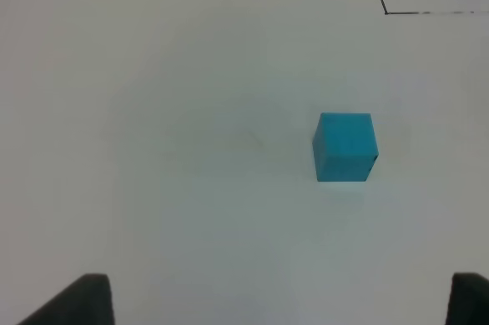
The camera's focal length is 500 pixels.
[request] left or right of the gripper, the blue block @ (x=345, y=151)?
[reply] The side of the gripper that the blue block @ (x=345, y=151) is on is the right.
[request] how far till the fingertips are even with the blue block @ (x=345, y=151)
[reply] Counting only the direction the gripper points, the blue block @ (x=345, y=151) is ahead of the jaw tips by 226 millimeters.
